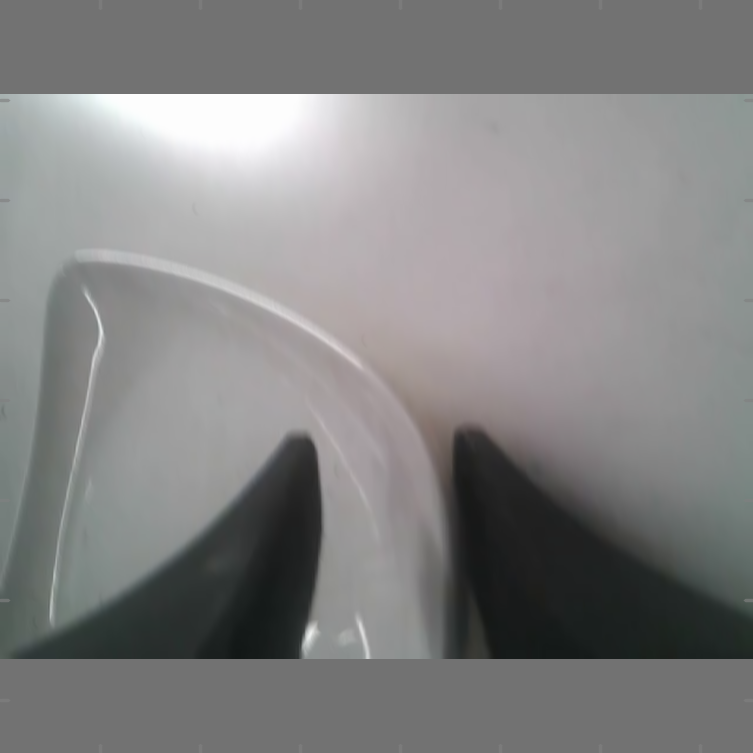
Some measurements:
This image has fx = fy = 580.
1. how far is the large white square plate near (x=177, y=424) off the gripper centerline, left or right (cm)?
Maybe 5.8 cm to the left.
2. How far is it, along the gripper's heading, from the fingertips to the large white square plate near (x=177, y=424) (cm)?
That'd be 5.5 cm.
